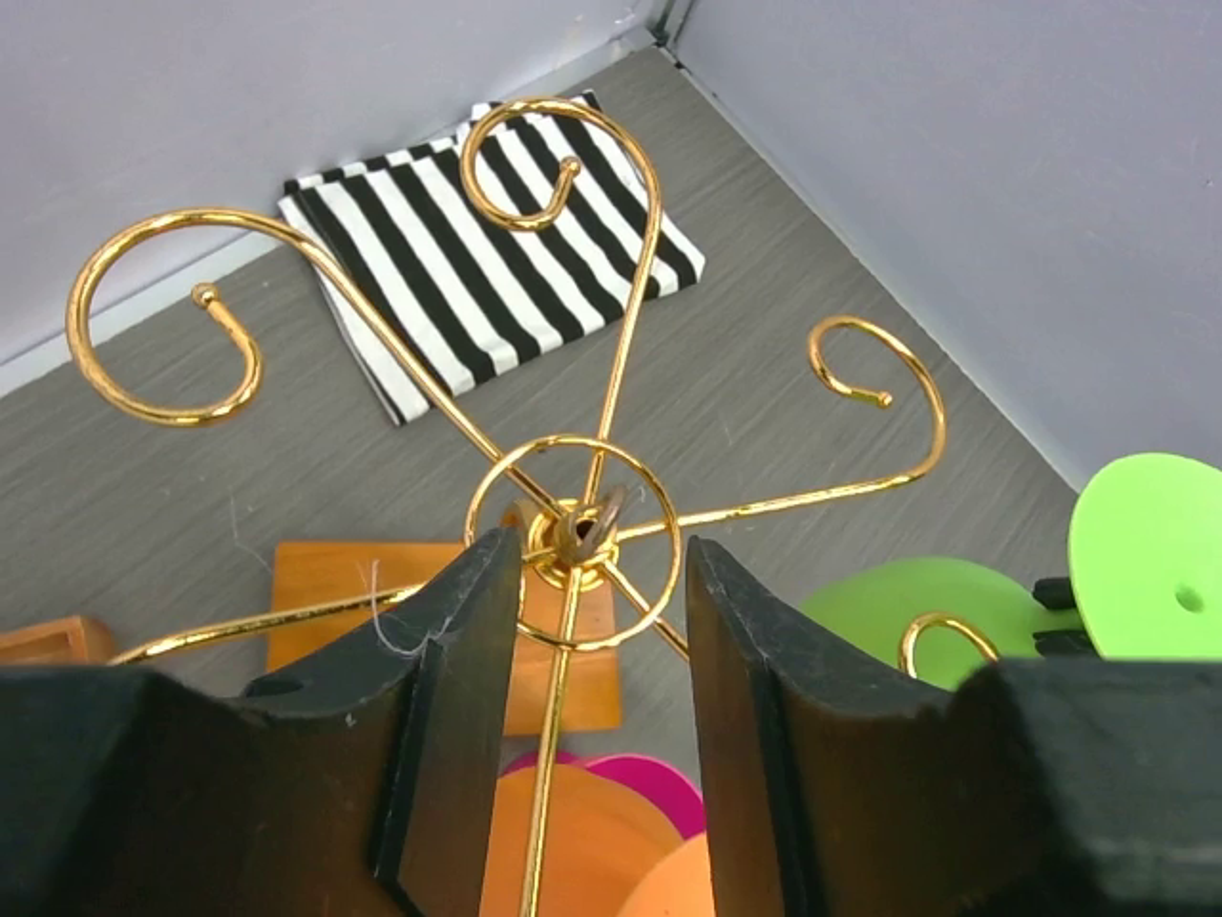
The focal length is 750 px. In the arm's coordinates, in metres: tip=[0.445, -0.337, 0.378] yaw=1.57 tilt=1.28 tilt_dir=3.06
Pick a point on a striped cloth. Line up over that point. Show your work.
Striped cloth: pixel (482, 297)
Where the gripper would land: (452, 695)
Offset right in the picture ≈ -0.004 m
Offset up in the picture ≈ 0.283 m
Picture right, in the arm's axes = (cos(yaw), sin(yaw)) = (cos(1.57), sin(1.57)) = (0.001, 1.000)
Picture up, in the arm's axes = (-sin(yaw), cos(yaw)) = (-1.000, 0.001)
Move = offset right × picture right + offset up × picture up = -0.004 × (0.001, 1.000) + 0.283 × (-1.000, 0.001) = (-0.283, -0.004) m
Target = tip + move = (0.445, -0.337) + (-0.283, -0.004) = (0.162, -0.341) m
Length of the move = √((-0.283)² + (-0.004)²) = 0.283 m
Already lined up (within 0.02 m)? 0.283 ≥ 0.02, so no
